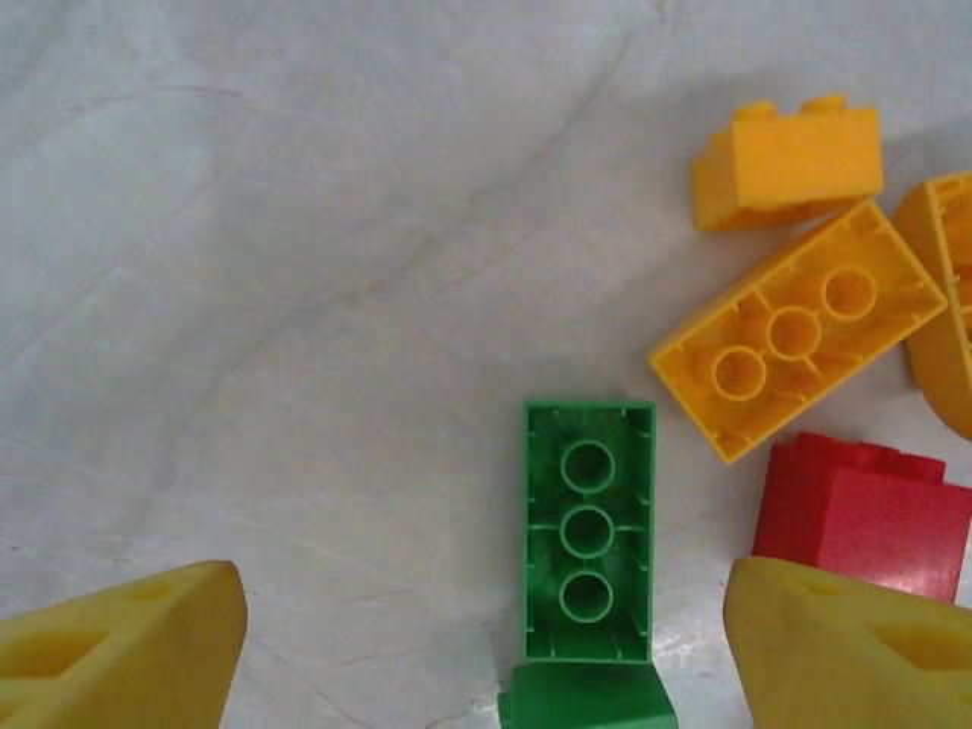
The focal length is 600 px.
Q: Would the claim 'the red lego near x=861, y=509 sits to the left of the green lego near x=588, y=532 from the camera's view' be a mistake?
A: Yes.
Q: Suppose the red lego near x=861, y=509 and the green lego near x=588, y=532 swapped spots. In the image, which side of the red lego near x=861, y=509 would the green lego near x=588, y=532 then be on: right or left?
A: Right.
